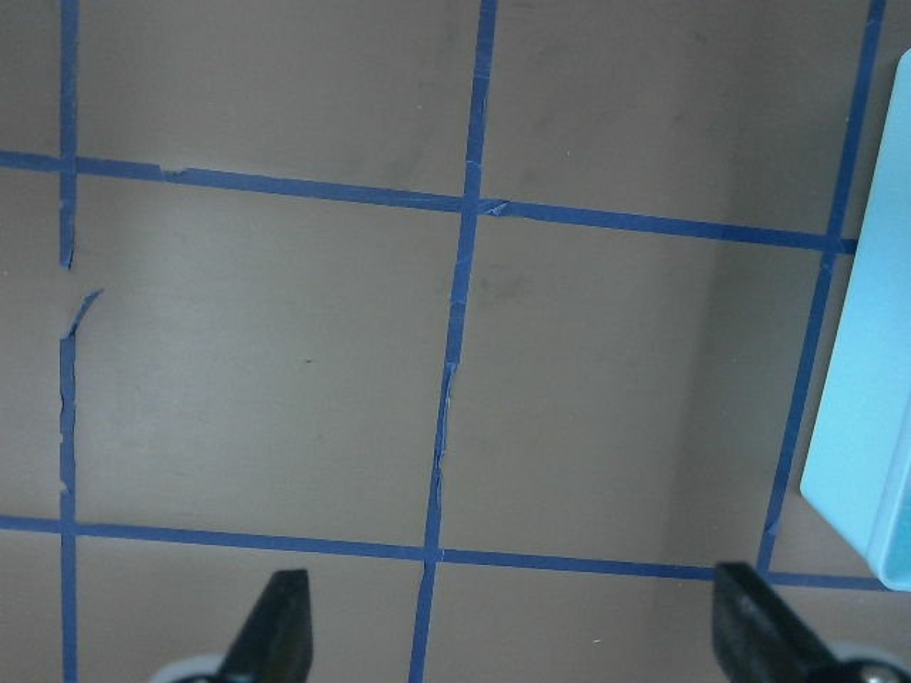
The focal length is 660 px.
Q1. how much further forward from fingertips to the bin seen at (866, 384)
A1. Roughly 0.242 m.

